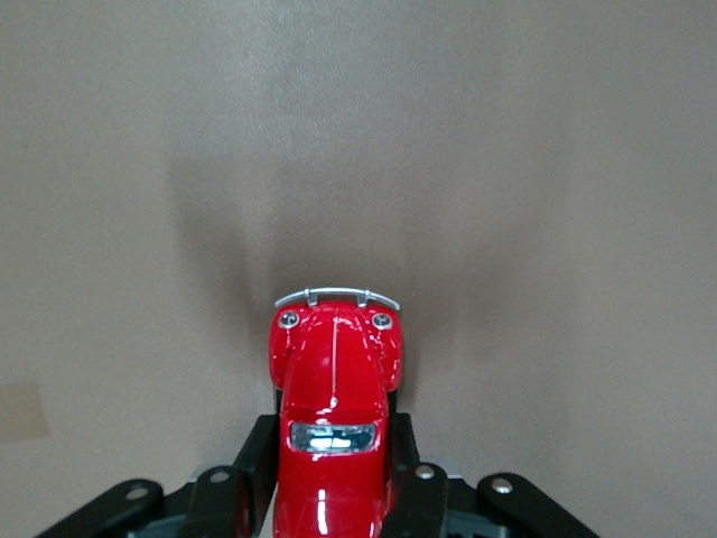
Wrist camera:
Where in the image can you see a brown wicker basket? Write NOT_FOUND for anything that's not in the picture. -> NOT_FOUND
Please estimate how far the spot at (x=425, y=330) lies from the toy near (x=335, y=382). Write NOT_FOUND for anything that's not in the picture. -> Around 4.6 centimetres
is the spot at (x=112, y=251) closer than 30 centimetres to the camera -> Yep
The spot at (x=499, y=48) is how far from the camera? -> Around 14.5 centimetres
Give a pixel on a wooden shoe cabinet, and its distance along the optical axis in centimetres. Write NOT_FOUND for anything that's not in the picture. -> NOT_FOUND
